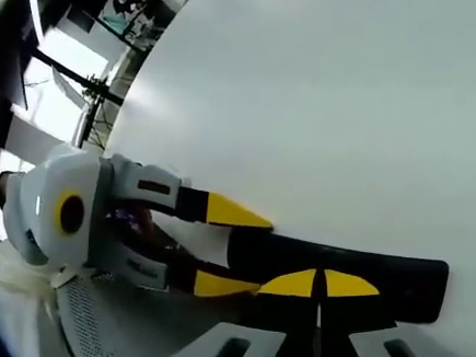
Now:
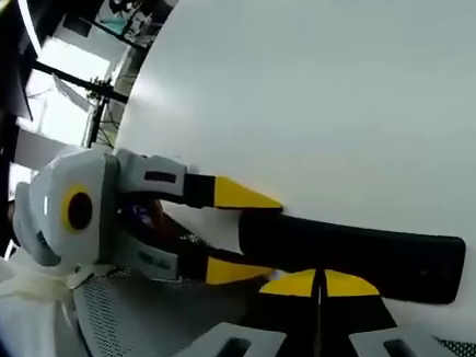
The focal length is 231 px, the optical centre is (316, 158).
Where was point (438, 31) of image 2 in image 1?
[433, 61]
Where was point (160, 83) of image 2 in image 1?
[157, 90]
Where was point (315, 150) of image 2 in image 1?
[308, 171]
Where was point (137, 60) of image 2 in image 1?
[135, 63]
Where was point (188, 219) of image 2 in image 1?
[178, 231]
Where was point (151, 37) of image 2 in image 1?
[151, 41]
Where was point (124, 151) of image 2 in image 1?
[118, 157]
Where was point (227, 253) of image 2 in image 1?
[215, 267]
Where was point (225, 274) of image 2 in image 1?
[214, 287]
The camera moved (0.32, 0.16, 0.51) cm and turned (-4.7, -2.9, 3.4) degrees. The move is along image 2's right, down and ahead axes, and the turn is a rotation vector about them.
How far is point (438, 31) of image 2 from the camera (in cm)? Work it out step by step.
In image 1: (433, 61)
Lens distortion: too large to triangulate
Depth ~ 13.6 cm
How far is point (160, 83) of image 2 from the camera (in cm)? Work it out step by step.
In image 1: (157, 90)
Lens distortion: too large to triangulate
Depth ~ 39.6 cm
